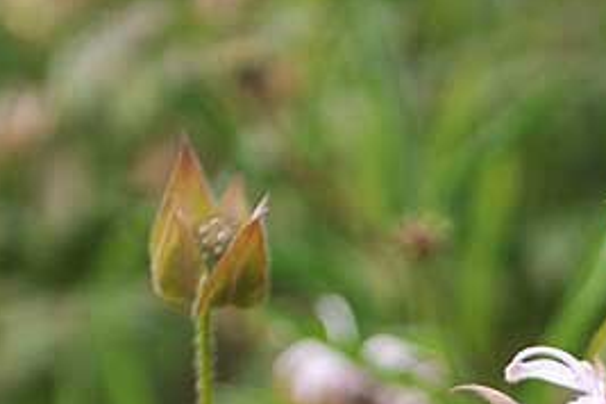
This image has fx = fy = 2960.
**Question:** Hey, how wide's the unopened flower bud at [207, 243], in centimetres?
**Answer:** About 2.7 cm.

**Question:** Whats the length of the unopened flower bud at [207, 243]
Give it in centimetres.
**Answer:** About 3.9 cm.

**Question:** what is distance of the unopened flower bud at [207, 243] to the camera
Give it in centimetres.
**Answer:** About 68.6 cm.

